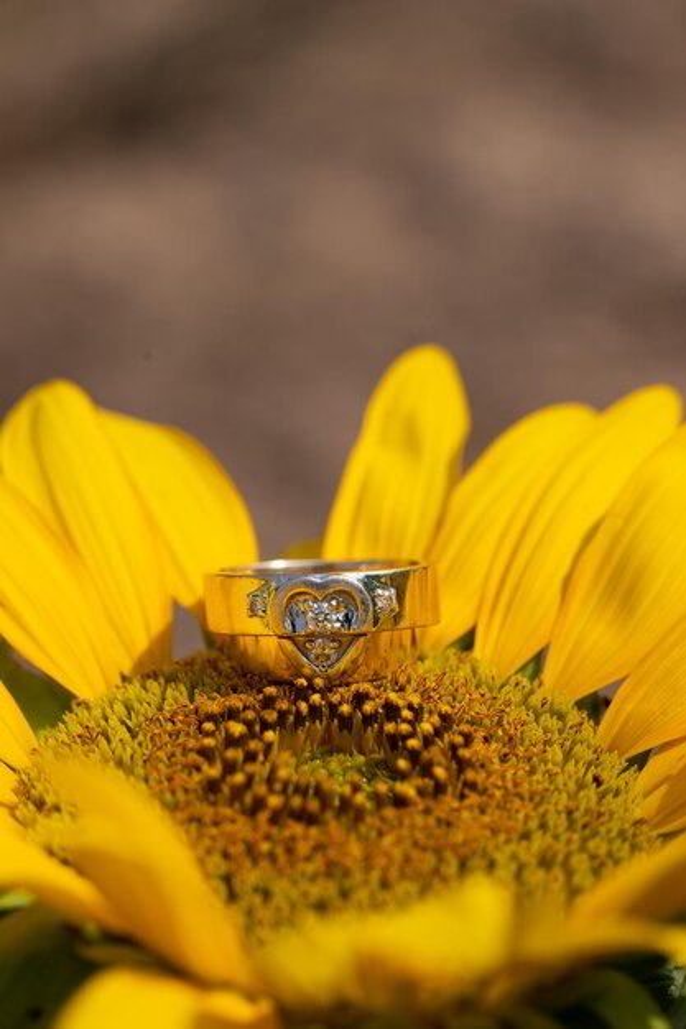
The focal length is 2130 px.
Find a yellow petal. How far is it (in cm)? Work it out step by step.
Pixel: (563, 528)
Opposite edges: (481, 656), (655, 387)
Size in pixels = √((655 - 481)² + (656 - 387)²) = 320 px
Physical size ≈ 3.1 cm
Distance = focal length · physical size / size in pixels = 2130 · 3.1 / 320 = 20.6 cm
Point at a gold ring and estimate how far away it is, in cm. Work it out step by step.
Pixel: (321, 615)
Opposite edges: (208, 618), (438, 612)
Size in pixels = √((438 - 208)² + (618 - 612)²) = 230 px
Physical size ≈ 2.1 cm
Distance = focal length · physical size / size in pixels = 2130 · 2.1 / 230 = 19.4 cm
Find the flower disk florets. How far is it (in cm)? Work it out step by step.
Pixel: (357, 781)
Opposite edges: (37, 756), (634, 806)
Size in pixels = √((634 - 37)² + (806 - 756)²) = 599 px
Physical size ≈ 4.9 cm
Distance = focal length · physical size / size in pixels = 2130 · 4.9 / 599 = 17.4 cm
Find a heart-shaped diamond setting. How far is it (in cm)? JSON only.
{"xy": [321, 620], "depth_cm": 19.5}
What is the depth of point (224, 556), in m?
0.220
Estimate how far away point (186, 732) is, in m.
0.183
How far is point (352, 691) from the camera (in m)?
0.188
